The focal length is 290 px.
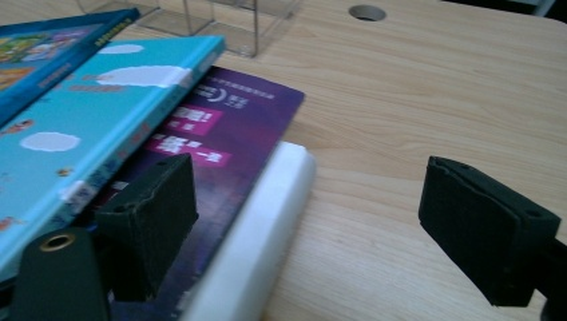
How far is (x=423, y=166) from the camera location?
0.22m

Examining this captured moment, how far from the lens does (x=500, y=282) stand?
0.219ft

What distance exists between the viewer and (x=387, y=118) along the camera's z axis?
0.25 m

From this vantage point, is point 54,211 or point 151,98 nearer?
point 54,211

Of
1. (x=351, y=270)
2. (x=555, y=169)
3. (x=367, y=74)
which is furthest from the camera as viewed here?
(x=367, y=74)

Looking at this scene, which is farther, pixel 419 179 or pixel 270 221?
pixel 419 179

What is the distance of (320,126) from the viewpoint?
0.795ft

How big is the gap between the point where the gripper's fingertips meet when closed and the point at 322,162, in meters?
0.11

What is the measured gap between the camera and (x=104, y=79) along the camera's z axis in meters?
0.18

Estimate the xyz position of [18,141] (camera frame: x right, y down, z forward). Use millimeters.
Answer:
(-139, -10, 151)

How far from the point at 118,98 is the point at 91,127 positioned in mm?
25

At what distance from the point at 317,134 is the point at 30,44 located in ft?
0.81

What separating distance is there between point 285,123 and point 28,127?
144 mm

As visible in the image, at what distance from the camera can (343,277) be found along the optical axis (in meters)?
0.16

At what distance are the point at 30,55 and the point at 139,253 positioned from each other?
0.802 feet

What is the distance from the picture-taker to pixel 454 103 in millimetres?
265

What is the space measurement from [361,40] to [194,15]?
203 mm

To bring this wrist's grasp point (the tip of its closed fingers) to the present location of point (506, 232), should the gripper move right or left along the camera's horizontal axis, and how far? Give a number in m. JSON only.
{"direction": "right", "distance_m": 0.041}

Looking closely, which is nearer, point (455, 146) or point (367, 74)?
point (455, 146)

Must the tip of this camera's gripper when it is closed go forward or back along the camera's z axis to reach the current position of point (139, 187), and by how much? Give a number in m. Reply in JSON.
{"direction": "back", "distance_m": 0.040}

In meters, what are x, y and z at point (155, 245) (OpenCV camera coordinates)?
(-0.031, 0.021, 0.070)

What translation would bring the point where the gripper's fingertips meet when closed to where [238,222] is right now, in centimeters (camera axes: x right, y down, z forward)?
(-3.0, 2.4, 2.9)

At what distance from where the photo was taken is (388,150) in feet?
0.74

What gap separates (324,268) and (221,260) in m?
0.07

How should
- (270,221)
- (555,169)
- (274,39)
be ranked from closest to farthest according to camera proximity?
(270,221), (555,169), (274,39)

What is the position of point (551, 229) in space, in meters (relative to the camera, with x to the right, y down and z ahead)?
(0.057, 0.015, 0.061)

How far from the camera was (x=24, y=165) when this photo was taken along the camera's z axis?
135mm
